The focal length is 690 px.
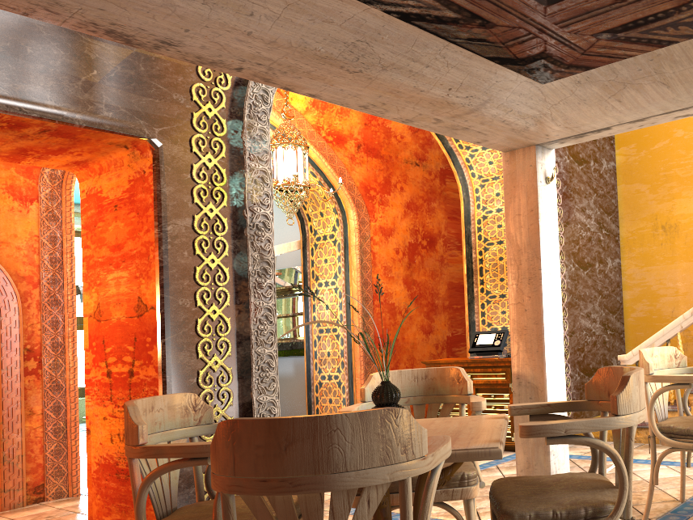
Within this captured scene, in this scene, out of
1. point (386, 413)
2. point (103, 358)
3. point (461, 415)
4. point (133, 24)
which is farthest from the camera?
point (103, 358)

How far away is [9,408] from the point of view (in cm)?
722

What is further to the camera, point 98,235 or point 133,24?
point 98,235

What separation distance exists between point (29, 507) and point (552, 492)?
5.85 m

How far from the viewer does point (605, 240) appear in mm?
8745

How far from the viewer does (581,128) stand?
12.1 ft

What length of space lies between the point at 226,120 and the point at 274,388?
6.30ft

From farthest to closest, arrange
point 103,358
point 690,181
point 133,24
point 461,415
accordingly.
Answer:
point 690,181
point 103,358
point 461,415
point 133,24

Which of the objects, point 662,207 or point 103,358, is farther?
point 662,207

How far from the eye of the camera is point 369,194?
34.3 ft

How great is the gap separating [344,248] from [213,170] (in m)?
5.20

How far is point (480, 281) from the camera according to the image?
8.31 meters

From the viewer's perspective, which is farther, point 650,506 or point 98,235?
point 98,235

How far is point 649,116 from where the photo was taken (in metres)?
3.47

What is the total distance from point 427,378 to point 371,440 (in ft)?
7.08

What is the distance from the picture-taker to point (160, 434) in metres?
3.40

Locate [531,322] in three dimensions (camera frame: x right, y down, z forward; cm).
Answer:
(109, 37, 397)

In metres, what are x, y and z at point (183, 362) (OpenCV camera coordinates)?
(-1.01, 0.67, 4.83)

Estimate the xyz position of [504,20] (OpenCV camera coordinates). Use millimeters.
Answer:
(583, -921, 2645)

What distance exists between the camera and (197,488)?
3482mm

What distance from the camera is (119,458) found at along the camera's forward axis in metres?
5.14

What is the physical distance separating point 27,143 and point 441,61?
3.06 meters

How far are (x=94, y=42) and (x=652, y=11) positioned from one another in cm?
344
